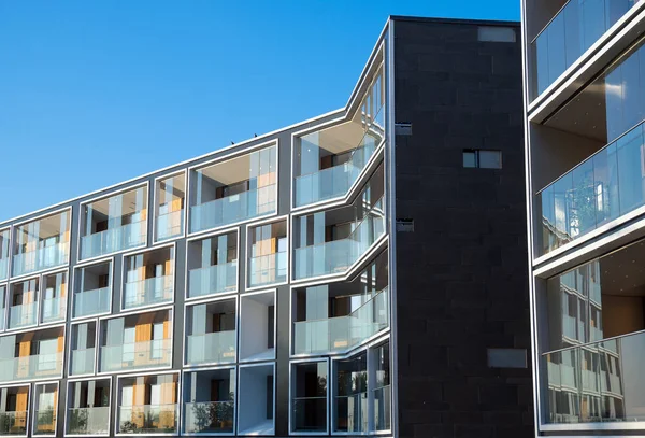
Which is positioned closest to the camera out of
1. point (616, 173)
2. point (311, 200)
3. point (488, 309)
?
point (616, 173)

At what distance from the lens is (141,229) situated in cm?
4462

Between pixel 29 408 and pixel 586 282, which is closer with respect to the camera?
pixel 586 282

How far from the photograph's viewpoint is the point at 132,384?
44.5 meters

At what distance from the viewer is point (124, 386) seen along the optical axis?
4462 cm

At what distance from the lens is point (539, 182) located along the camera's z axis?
20.8 meters

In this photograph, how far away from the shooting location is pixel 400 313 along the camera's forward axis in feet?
91.5

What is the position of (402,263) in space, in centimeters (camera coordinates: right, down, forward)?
(219, 121, 2823)

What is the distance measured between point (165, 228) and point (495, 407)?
66.2ft

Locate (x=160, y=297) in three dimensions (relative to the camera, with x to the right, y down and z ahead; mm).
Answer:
(-6702, 3251, 42719)

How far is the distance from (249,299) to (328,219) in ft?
15.1

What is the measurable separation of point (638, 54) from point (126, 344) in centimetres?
3071

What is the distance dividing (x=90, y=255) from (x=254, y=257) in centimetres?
1075

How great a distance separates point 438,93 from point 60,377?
25.2 m

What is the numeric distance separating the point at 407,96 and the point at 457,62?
175 cm

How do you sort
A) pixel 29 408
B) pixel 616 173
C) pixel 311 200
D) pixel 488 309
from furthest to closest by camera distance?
pixel 29 408
pixel 311 200
pixel 488 309
pixel 616 173

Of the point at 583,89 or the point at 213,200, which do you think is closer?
the point at 583,89

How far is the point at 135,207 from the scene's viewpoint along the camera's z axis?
45.9m

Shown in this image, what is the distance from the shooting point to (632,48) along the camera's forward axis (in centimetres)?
1741

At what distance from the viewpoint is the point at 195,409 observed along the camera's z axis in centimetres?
3988

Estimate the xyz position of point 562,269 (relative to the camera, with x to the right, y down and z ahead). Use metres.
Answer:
(4.57, 0.96, 19.61)

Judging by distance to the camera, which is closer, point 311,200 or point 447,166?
point 447,166

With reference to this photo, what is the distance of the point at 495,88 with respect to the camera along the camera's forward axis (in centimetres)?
2939
